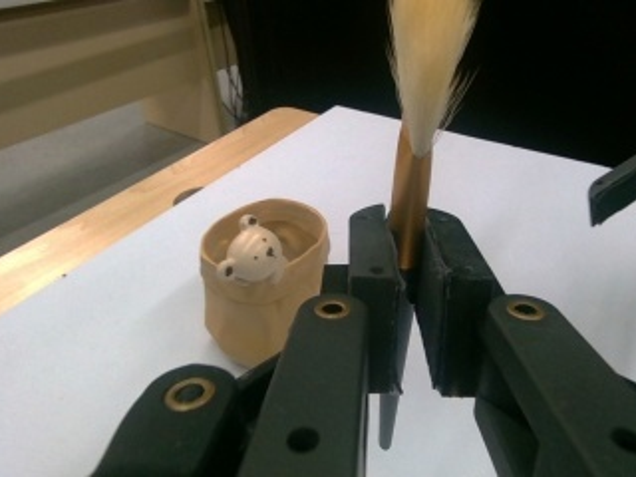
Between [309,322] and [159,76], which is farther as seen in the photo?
[159,76]

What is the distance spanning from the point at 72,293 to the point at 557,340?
36.0 centimetres

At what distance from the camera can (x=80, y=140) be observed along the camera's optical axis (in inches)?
85.86

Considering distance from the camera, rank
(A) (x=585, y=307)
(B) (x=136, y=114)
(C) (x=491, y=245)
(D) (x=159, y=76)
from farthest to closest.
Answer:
(B) (x=136, y=114), (D) (x=159, y=76), (C) (x=491, y=245), (A) (x=585, y=307)

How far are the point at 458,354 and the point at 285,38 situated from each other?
4.561 feet

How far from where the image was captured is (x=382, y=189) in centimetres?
43.5

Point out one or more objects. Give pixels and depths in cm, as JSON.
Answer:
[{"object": "tan cup", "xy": [265, 293], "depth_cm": 23.6}, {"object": "brush", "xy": [412, 187], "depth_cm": 9.3}]

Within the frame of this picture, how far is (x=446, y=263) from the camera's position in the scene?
0.081 meters

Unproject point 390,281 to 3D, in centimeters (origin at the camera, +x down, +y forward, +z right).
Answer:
(0.8, 7.9, 1.4)

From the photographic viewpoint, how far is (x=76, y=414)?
10.45 inches

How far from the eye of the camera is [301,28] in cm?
123.6

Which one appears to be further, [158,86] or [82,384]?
[158,86]

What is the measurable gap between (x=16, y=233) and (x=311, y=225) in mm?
1703

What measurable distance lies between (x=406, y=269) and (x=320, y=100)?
4.198 feet

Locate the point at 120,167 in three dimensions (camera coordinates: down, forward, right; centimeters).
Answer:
(-30.8, 195.8, -85.2)

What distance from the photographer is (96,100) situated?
5.095ft

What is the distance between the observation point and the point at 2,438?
0.846 feet

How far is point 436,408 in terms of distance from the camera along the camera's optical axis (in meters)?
0.248
